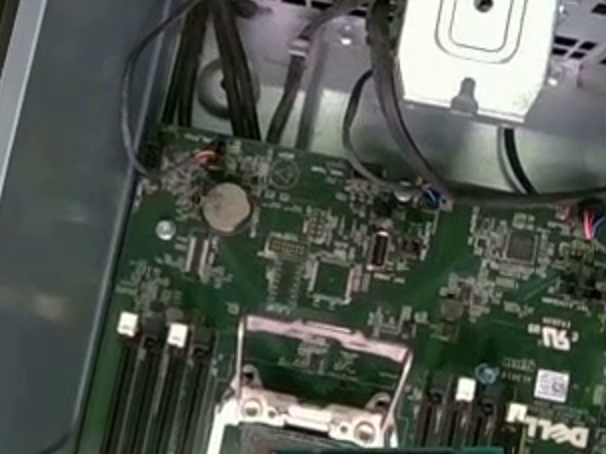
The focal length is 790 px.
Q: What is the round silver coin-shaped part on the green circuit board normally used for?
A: Powering the clock and saved settings
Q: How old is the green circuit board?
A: Can't tell from the photo
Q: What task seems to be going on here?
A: Working on the inside of a computer
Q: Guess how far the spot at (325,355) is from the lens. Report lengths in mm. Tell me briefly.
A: Roughly 327 millimeters.
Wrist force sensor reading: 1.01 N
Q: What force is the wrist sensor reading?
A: The wrist force sensor reads 1.01 N.
